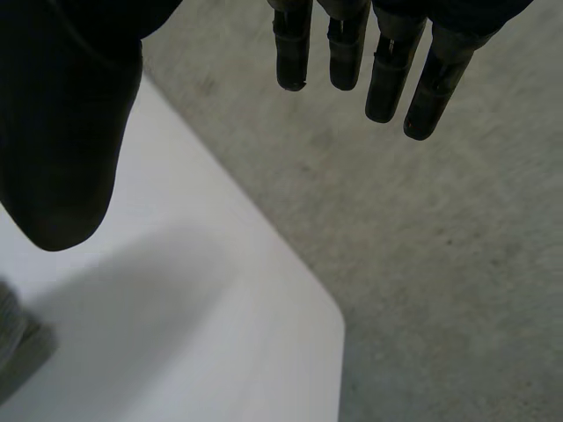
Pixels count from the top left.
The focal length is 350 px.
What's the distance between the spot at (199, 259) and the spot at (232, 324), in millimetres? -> approximately 79 millimetres
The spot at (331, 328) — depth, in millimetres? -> approximately 526 millimetres
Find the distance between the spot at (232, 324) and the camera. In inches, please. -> approximately 13.8 inches
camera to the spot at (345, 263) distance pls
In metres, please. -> approximately 0.589 metres
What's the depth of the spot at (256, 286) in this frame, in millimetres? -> approximately 434 millimetres
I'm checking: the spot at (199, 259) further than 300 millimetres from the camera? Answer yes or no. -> yes
